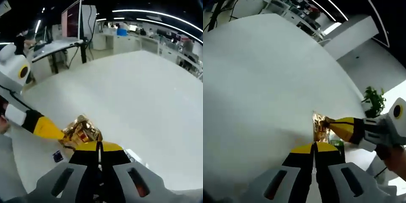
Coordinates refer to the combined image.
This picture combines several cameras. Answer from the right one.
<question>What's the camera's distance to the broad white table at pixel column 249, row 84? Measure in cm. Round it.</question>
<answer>14 cm</answer>
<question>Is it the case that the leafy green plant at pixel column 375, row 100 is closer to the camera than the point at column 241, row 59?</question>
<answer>no</answer>
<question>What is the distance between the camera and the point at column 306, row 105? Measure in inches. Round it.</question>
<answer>9 in</answer>
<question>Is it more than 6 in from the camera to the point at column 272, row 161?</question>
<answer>no</answer>
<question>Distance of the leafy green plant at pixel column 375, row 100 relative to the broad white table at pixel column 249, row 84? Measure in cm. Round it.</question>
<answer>108 cm</answer>
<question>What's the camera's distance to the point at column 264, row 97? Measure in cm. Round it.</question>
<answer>15 cm</answer>
